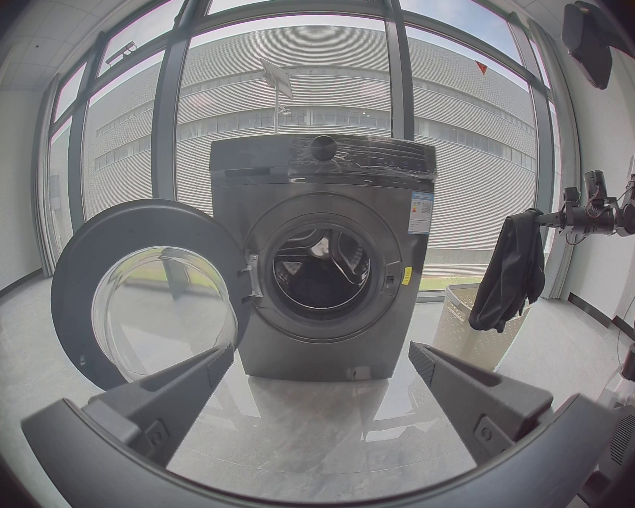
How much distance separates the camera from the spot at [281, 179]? ~42.1 centimetres
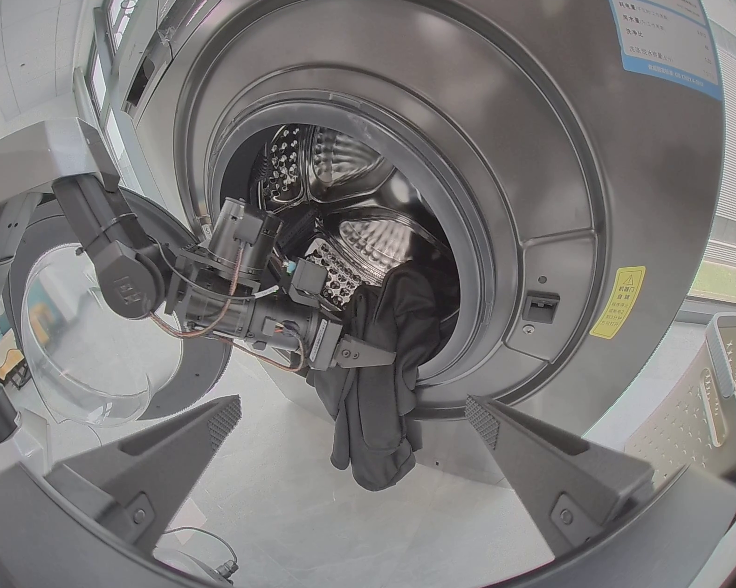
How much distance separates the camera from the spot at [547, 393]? ~17.7 centimetres
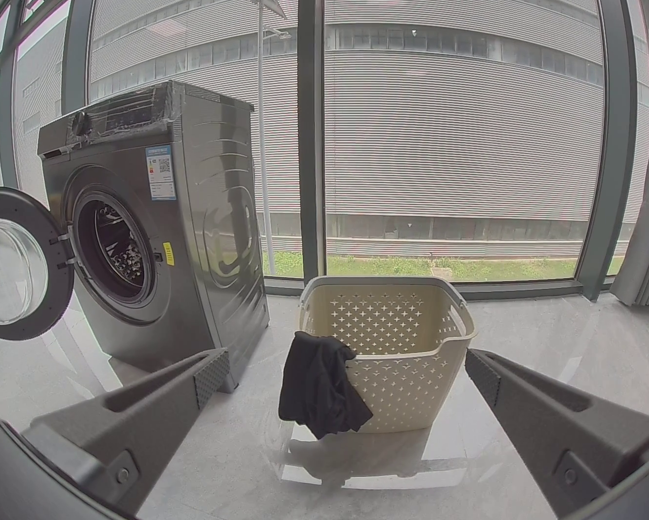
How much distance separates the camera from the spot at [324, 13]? ~70.5 centimetres
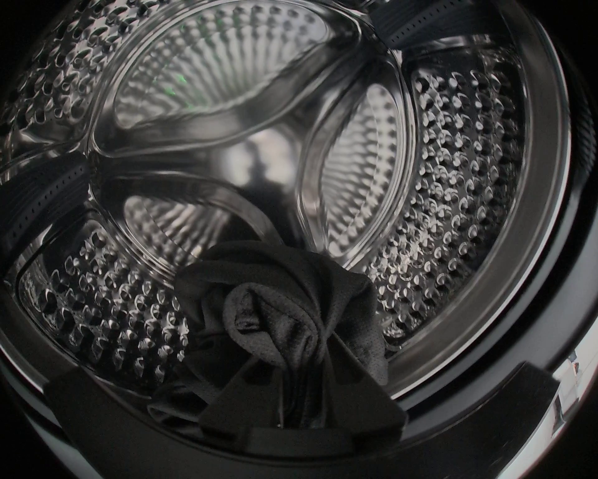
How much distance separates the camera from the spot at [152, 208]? ~17.4 centimetres
